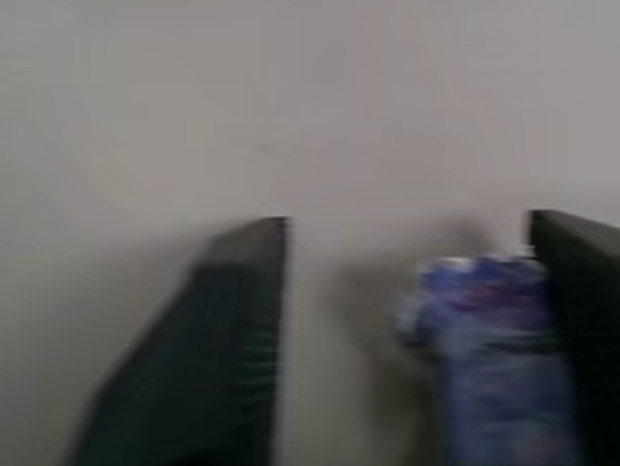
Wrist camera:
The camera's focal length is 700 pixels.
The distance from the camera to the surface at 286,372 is 9.5 cm.
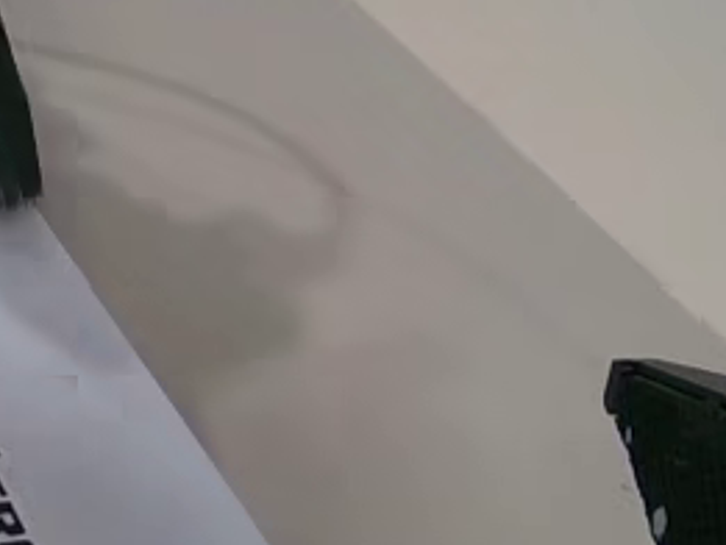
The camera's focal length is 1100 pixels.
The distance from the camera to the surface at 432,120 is 39.4 cm.
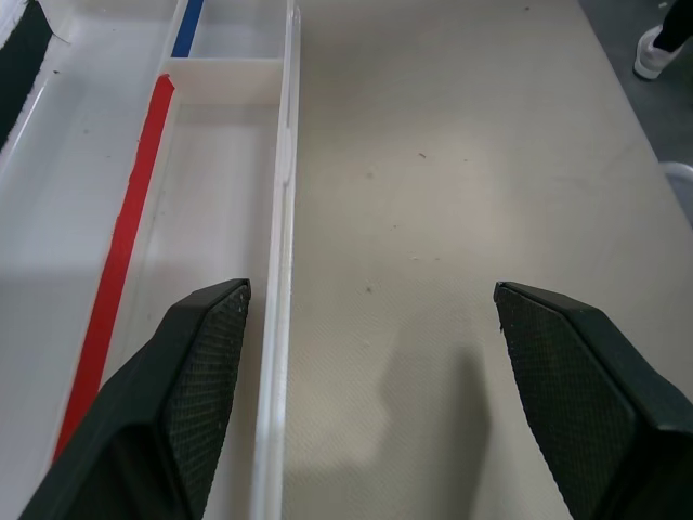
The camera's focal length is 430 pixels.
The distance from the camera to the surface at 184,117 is 13.3 cm.
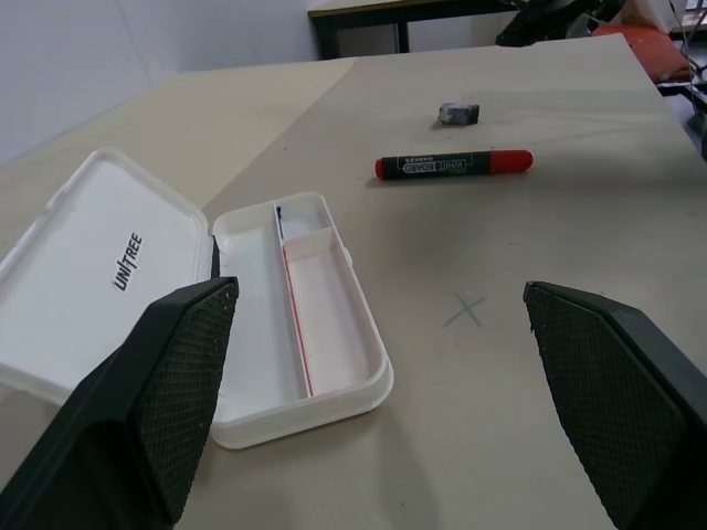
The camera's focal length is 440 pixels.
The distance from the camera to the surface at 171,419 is 6.7 cm.
